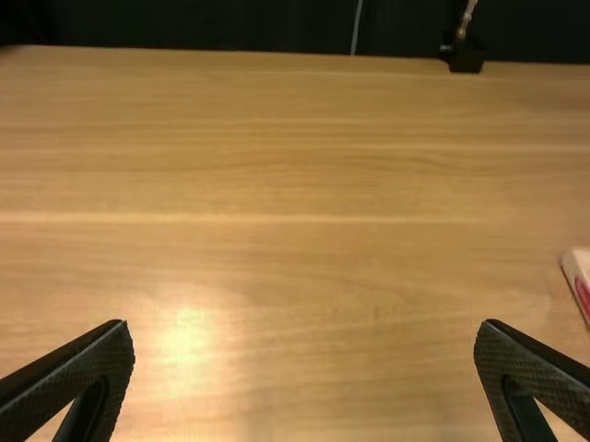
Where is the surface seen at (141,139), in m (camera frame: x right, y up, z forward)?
(-0.161, 0.082, 0.370)

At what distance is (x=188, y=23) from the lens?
529 mm

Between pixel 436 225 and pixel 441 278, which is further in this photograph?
pixel 436 225

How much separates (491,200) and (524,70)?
0.350 m

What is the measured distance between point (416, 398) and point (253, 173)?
0.226 m

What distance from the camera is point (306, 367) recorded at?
21.3cm

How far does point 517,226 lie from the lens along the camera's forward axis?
0.306 meters

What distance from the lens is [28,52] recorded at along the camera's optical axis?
50.7cm

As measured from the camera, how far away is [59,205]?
29.7cm

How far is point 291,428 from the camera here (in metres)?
0.190

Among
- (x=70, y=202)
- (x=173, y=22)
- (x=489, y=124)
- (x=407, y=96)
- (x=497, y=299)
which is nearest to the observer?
(x=497, y=299)

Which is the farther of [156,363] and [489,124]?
[489,124]

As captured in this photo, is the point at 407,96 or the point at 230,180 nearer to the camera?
the point at 230,180

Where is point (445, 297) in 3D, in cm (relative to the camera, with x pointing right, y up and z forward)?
(10.4, -5.5, 25.2)

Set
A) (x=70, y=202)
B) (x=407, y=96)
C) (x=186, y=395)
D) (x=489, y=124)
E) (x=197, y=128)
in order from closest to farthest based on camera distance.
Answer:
(x=186, y=395) < (x=70, y=202) < (x=197, y=128) < (x=489, y=124) < (x=407, y=96)

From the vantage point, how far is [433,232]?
0.973 feet

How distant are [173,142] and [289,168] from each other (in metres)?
0.125

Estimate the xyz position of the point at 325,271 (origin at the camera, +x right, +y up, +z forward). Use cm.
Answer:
(2.0, -3.8, 26.4)

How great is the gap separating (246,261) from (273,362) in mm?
78

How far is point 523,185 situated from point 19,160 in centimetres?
48.2

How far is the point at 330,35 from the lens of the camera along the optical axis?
21.41 inches

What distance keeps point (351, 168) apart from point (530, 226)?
0.164 metres

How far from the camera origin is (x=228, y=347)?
220 mm
